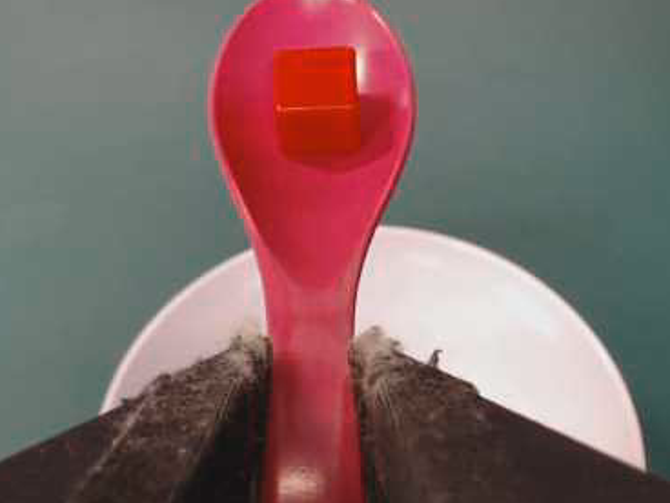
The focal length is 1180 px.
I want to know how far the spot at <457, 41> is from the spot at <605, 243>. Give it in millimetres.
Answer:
Approximately 121 mm.
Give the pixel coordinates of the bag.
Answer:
I can't spot any bag.
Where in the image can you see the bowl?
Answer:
<514, 325>
